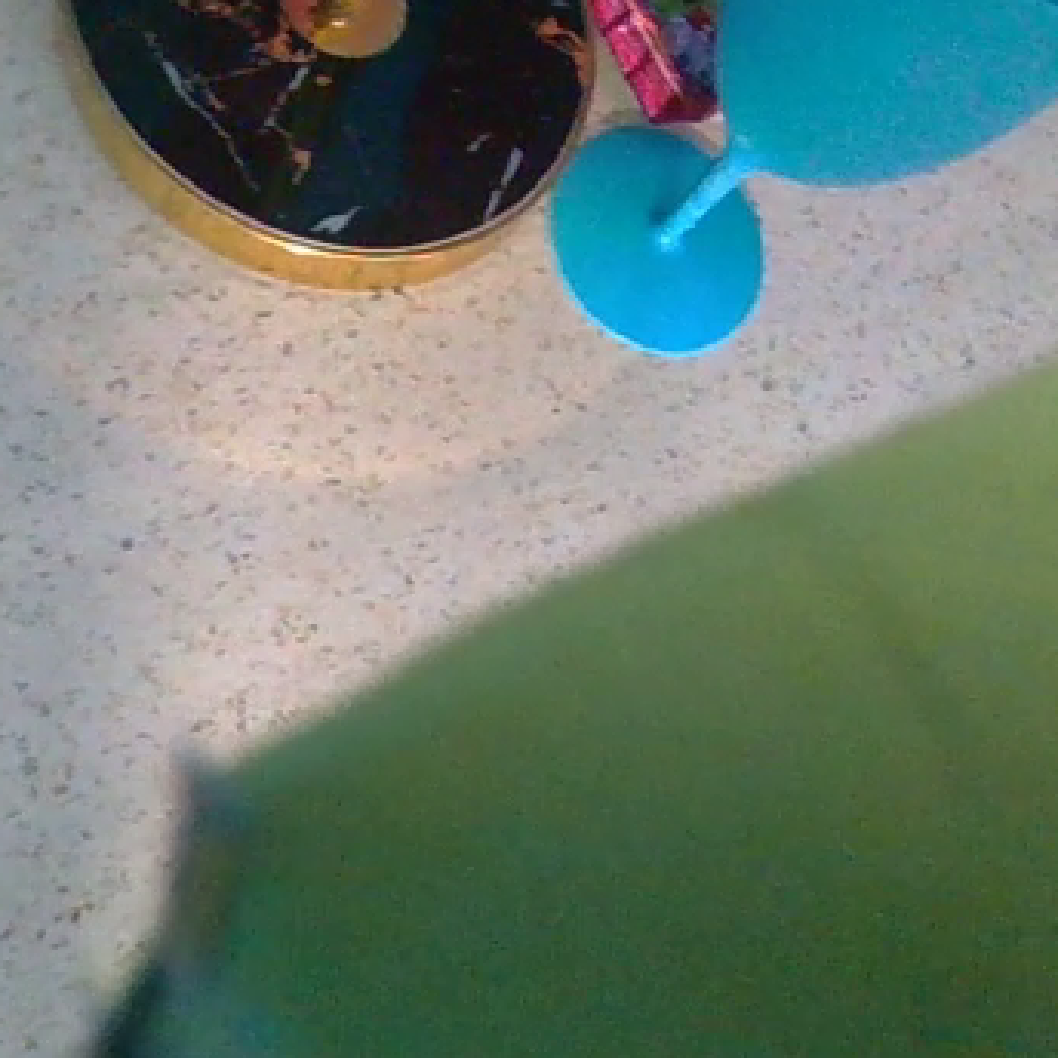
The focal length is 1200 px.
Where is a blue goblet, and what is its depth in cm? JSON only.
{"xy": [881, 53], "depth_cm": 23.7}
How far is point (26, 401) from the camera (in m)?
0.314
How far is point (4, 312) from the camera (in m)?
0.315
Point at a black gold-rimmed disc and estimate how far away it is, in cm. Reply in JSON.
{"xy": [327, 170], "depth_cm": 32.5}
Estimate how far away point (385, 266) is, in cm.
33.2
